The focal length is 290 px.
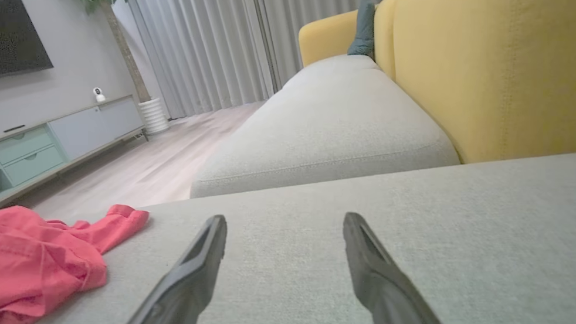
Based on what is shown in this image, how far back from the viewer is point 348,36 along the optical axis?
2.539 metres

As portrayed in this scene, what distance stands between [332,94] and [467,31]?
1.646 feet

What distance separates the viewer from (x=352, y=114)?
2.291 feet

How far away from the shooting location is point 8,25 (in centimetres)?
218.6

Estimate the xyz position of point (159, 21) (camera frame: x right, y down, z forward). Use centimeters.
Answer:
(-160.2, -173.2, 376.1)

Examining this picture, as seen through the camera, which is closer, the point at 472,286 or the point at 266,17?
the point at 472,286

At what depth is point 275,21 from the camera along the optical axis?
139.19 inches

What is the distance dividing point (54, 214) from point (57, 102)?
55.32 inches

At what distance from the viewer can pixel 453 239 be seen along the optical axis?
0.705 ft

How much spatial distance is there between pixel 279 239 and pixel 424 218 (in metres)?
0.129

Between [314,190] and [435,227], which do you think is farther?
[314,190]

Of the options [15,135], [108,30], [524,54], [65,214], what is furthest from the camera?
[108,30]

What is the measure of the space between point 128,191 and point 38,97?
1.501 metres

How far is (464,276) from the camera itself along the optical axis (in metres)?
0.180

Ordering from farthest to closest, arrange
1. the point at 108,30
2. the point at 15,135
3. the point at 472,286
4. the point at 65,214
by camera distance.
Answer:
1. the point at 108,30
2. the point at 15,135
3. the point at 65,214
4. the point at 472,286

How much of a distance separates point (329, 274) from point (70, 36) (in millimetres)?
3581

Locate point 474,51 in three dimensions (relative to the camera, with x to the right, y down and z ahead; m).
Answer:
(0.289, -0.170, 0.473)

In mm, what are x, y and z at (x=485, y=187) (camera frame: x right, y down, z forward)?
(190, 25, 279)

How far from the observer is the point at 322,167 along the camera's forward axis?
553 mm

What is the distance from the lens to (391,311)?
6.7cm

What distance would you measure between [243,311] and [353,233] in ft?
0.448

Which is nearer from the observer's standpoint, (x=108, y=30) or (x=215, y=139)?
(x=215, y=139)

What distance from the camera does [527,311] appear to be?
149 mm
